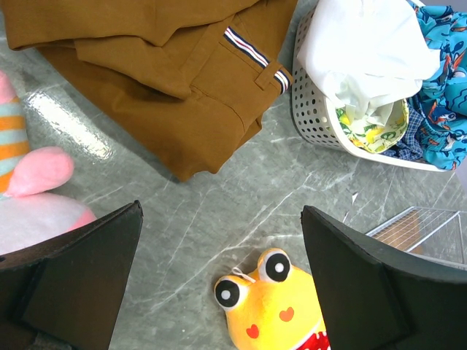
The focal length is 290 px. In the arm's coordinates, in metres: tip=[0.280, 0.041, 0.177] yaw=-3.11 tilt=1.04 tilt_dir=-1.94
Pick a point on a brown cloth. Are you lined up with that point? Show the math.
Brown cloth: pixel (208, 84)
Going straight down, the gripper lands at: (136, 198)
Offset right in the image ≈ 0.047 m
Offset up in the image ≈ 0.108 m
Image right, in the arm's axes = (cos(yaw), sin(yaw)) = (cos(-3.11), sin(-3.11)) = (-1.000, -0.032)
Image up, in the arm's axes = (-sin(yaw), cos(yaw)) = (0.032, -1.000)
Move = offset right × image right + offset up × image up = 0.047 × (-1.000, -0.032) + 0.108 × (0.032, -1.000) = (-0.044, -0.110) m
New position = tip + move = (0.280, 0.041) + (-0.044, -0.110) = (0.236, -0.069) m
Distance to move = √((-0.044)² + (-0.110)²) = 0.118 m
Lined up (within 0.02 m)? 0.118 ≥ 0.02, so no
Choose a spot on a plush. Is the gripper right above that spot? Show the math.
Plush: pixel (270, 304)
Going straight down, the gripper lands at: (136, 198)
Offset right in the image ≈ 0.120 m
Offset up in the image ≈ -0.109 m
Image right, in the arm's axes = (cos(yaw), sin(yaw)) = (cos(-3.11), sin(-3.11)) = (-1.000, -0.032)
Image up, in the arm's axes = (-sin(yaw), cos(yaw)) = (0.032, -1.000)
Move = offset right × image right + offset up × image up = 0.120 × (-1.000, -0.032) + (-0.109) × (0.032, -1.000) = (-0.123, 0.105) m
New position = tip + move = (0.280, 0.041) + (-0.123, 0.105) = (0.157, 0.146) m
Distance to move = √((-0.123)² + 0.105²) = 0.162 m
Lined up (within 0.02 m)? 0.162 ≥ 0.02, so no
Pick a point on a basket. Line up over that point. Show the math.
Basket: pixel (319, 129)
Going straight down, the gripper lands at: (136, 198)
Offset right in the image ≈ 0.205 m
Offset up in the image ≈ 0.084 m
Image right, in the arm's axes = (cos(yaw), sin(yaw)) = (cos(-3.11), sin(-3.11)) = (-1.000, -0.032)
Image up, in the arm's axes = (-sin(yaw), cos(yaw)) = (0.032, -1.000)
Move = offset right × image right + offset up × image up = 0.205 × (-1.000, -0.032) + 0.084 × (0.032, -1.000) = (-0.202, -0.091) m
New position = tip + move = (0.280, 0.041) + (-0.202, -0.091) = (0.078, -0.050) m
Distance to move = √((-0.202)² + (-0.091)²) = 0.222 m
Lined up to begin with (within 0.02 m)? 0.222 ≥ 0.02, so no
